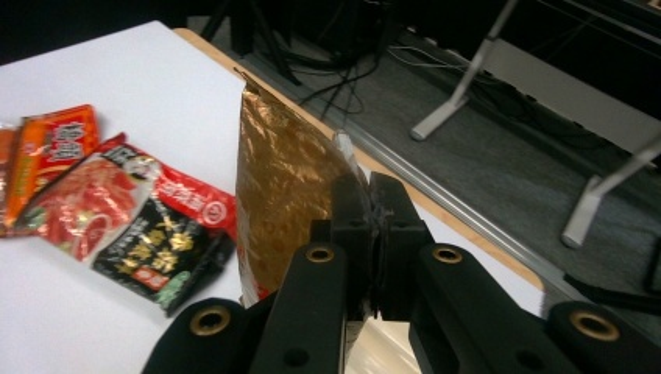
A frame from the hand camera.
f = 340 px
Need the packet at (141, 222)'s length. Measure in cm. Tell me briefly.
Maybe 19.8cm.
